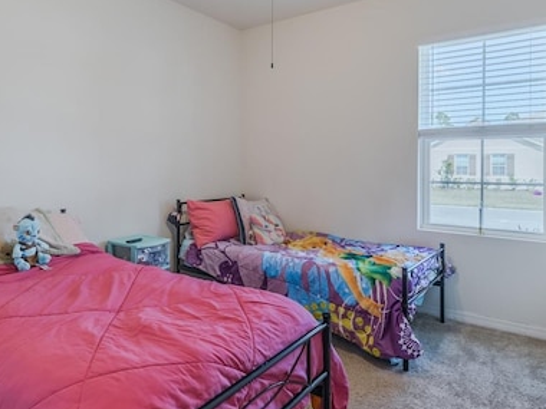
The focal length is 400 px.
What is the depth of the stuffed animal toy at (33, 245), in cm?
220.3
